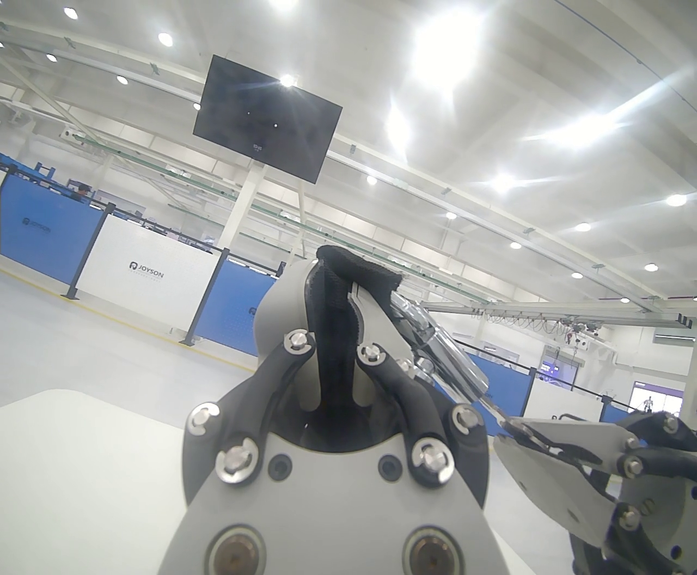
1. How much distance lies between the spot at x=349, y=201 and the spot at x=609, y=110, point to point?
1) 8.71 m
2) 4.28 m
3) 1.03 m
4) 2.10 m
2
2. Is the spot at x=346, y=82 further away from the camera than the spot at x=349, y=201?
1) No
2) Yes
1
3. Can you tell me which is farther away, the spot at x=609, y=110 or the spot at x=287, y=200?
1) the spot at x=609, y=110
2) the spot at x=287, y=200
2
4. Depth reading at the spot at x=263, y=57?
1) 0.83 m
2) 2.25 m
3) 1.36 m
4) 3.72 m
4
5. How much distance separates the camera from the spot at x=324, y=293?
1) 0.12 m
2) 0.08 m
3) 0.19 m
1
6. Depth estimate for the spot at x=136, y=299, please.
1) 2.95 m
2) 2.10 m
1
7. how far the spot at x=263, y=57 from the spot at x=287, y=200
1) 5.65 m
2) 3.80 m
3) 2.55 m
4) 1.71 m
3
